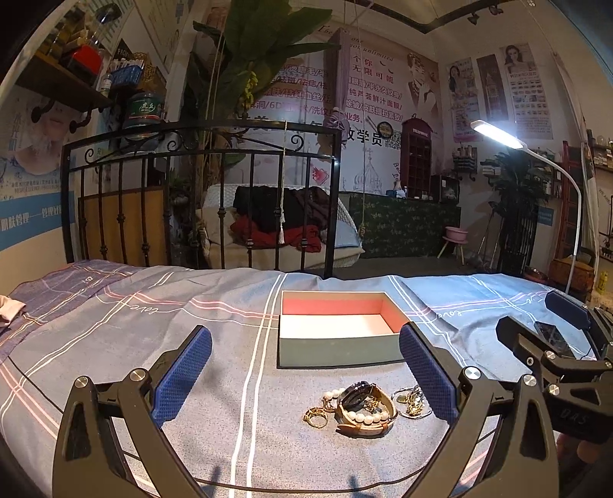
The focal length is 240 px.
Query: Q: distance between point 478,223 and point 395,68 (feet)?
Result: 8.4 ft
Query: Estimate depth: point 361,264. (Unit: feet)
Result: 7.9 ft
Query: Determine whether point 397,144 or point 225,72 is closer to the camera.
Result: point 225,72
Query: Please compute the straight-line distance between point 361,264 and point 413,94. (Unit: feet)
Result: 9.0 ft
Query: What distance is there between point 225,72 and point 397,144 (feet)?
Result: 7.7 ft
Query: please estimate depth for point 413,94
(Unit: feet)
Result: 8.7 ft
